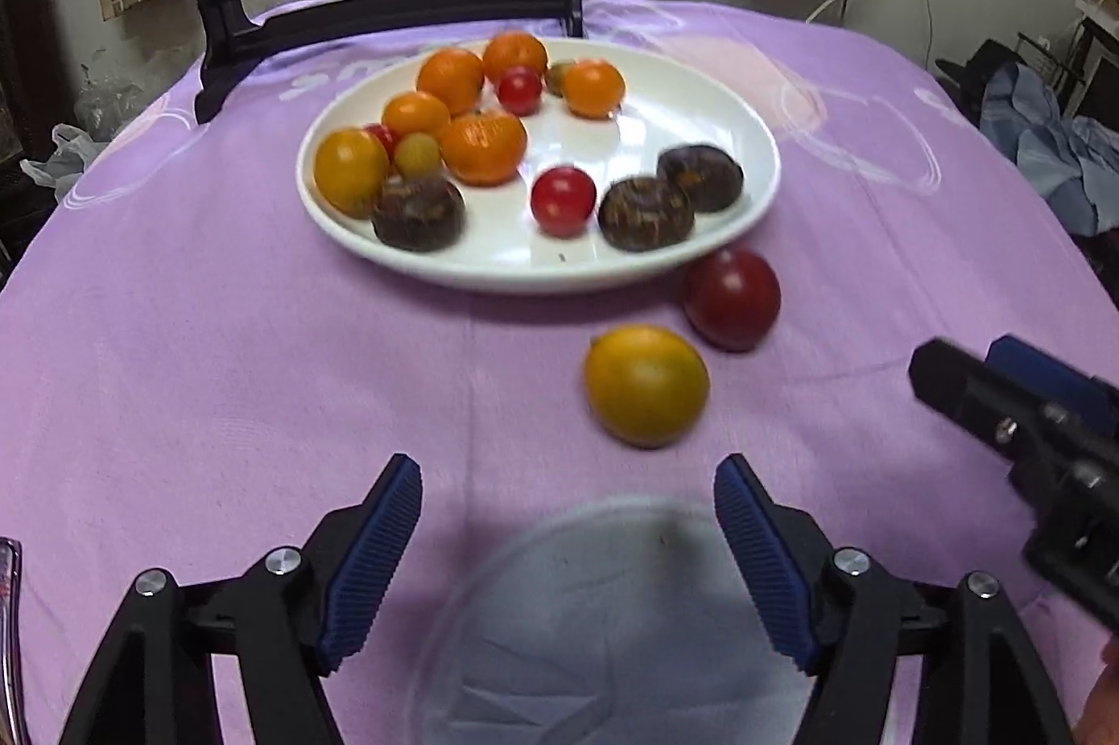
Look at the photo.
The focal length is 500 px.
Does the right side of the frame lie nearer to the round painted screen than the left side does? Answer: No.
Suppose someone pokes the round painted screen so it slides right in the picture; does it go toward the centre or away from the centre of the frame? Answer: Toward the centre.
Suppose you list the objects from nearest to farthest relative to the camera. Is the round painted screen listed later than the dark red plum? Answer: Yes.
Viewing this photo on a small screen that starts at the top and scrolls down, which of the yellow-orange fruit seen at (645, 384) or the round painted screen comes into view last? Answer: The yellow-orange fruit.
